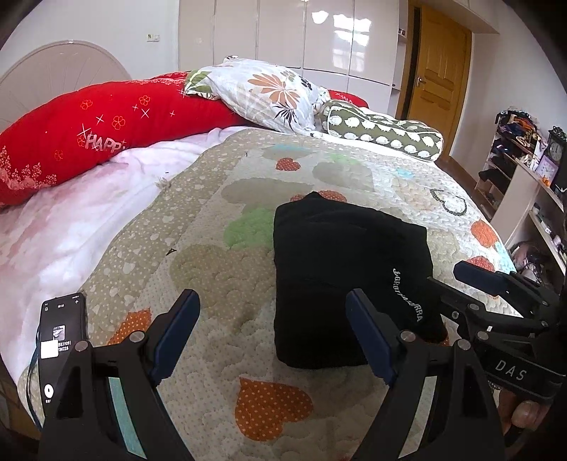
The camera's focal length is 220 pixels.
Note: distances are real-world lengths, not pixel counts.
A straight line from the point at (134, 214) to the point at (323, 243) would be 28.3 centimetres long.
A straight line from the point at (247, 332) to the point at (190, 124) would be 58.1 centimetres long.
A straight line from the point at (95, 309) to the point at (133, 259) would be 8.2 centimetres long.
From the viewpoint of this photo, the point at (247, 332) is 18.1 centimetres away.
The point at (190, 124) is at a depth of 54.6 centimetres.
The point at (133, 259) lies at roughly 23.1 centimetres from the camera.
